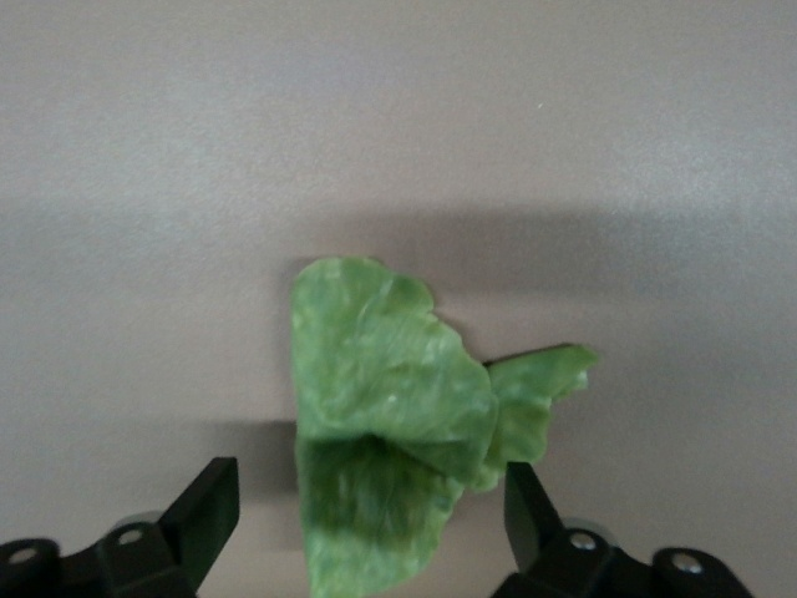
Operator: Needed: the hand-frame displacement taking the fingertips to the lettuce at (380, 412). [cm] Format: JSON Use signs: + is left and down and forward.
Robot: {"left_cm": -0.3, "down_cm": -2.7, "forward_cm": -0.2}
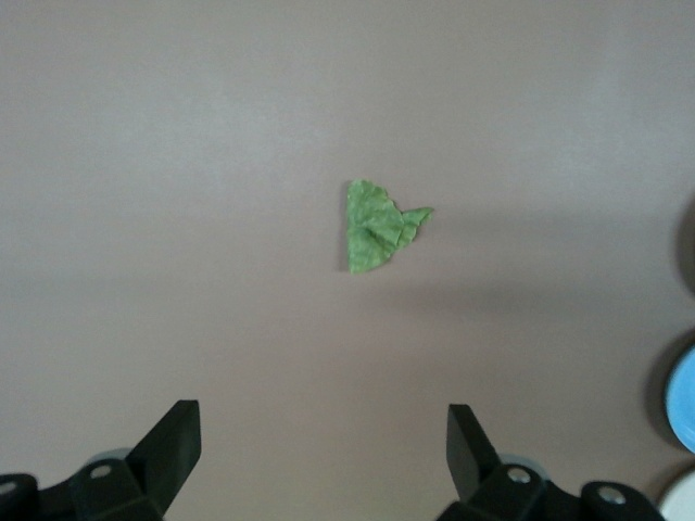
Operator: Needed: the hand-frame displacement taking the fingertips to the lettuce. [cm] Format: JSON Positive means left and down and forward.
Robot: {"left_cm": -4.6, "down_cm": -8.0, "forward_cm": 35.7}
